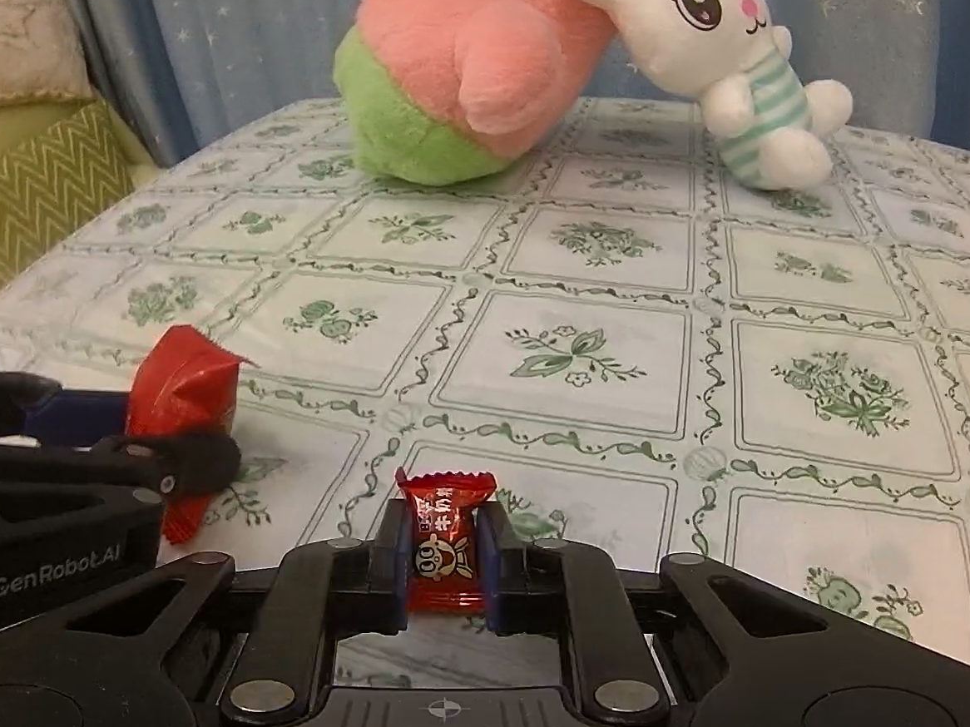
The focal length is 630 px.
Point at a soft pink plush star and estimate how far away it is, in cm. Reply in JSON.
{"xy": [479, 67], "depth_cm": 26.2}
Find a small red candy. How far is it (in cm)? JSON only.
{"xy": [446, 541], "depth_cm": 13.4}
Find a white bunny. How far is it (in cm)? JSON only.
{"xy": [720, 42], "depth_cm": 27.2}
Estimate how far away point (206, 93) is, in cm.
103.5
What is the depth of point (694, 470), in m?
0.176
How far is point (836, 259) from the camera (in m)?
0.255
